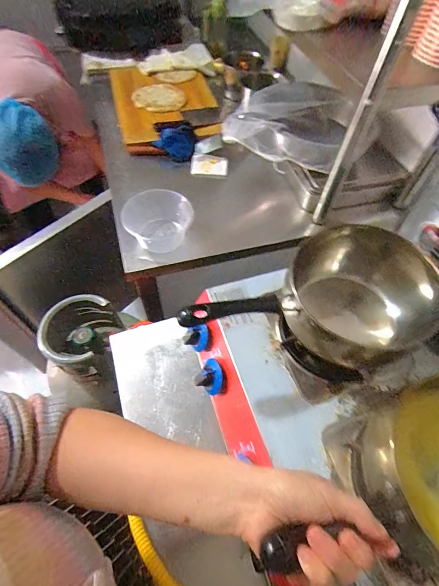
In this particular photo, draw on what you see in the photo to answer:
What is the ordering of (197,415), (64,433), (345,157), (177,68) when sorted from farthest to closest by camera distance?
(177,68)
(345,157)
(197,415)
(64,433)

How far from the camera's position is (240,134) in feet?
3.126

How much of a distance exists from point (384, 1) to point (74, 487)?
1.098 m

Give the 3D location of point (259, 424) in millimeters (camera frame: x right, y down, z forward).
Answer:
(57, 186, 457)

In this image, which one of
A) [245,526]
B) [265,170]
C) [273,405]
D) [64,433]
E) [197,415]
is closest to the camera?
[245,526]

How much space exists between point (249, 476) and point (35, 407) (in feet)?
0.637

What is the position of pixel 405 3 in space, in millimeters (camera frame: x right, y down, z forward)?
(288, -449, 491)

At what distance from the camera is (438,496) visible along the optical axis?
36.3 cm

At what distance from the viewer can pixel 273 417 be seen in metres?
0.459

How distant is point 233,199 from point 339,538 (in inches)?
37.71

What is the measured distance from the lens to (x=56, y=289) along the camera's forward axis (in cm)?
87.9

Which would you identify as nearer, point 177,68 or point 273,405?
point 273,405

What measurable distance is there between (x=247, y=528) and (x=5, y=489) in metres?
0.187

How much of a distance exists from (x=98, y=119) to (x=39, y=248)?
0.537m

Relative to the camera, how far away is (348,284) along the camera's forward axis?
56.1cm

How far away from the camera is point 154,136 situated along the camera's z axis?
94.8 cm

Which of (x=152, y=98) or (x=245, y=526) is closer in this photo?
(x=245, y=526)

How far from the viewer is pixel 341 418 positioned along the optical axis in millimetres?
460

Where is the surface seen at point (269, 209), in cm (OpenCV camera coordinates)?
(17.0, -28.4, 109.2)

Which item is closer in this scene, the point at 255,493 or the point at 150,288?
the point at 255,493

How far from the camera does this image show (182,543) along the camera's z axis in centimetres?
62.6

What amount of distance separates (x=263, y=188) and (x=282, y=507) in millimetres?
977

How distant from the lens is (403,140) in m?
0.798
